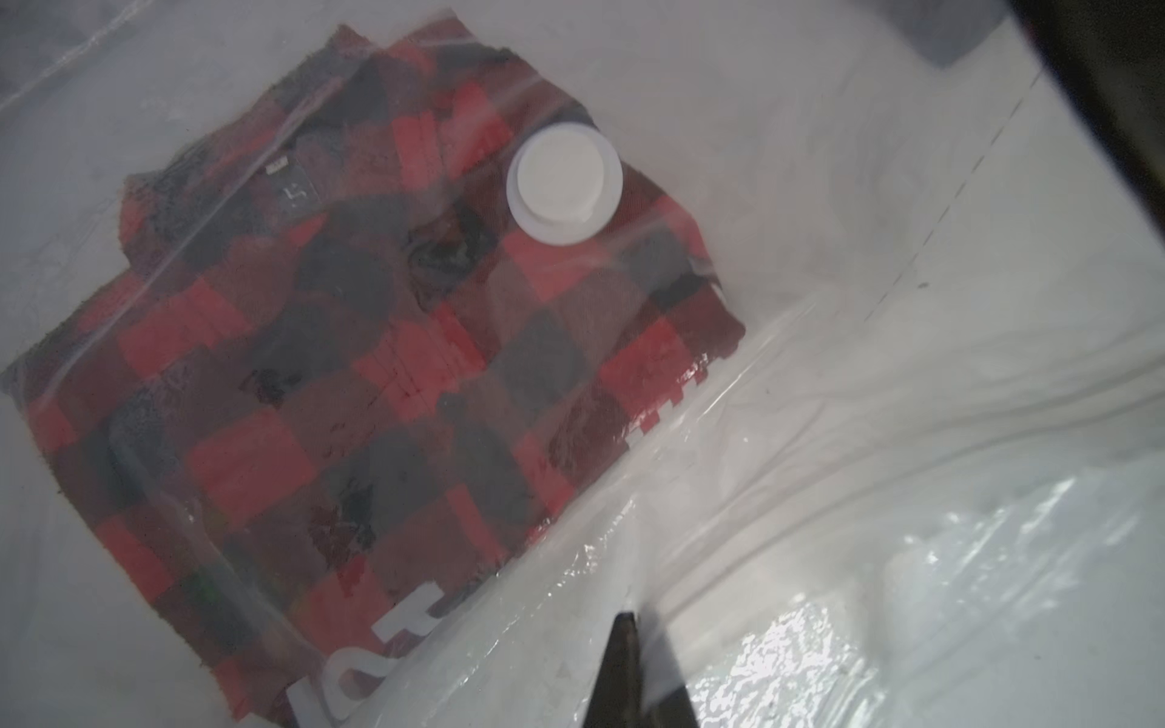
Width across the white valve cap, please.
Maybe 5.0 cm.
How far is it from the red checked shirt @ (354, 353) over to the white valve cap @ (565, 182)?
I get 11.3 cm.
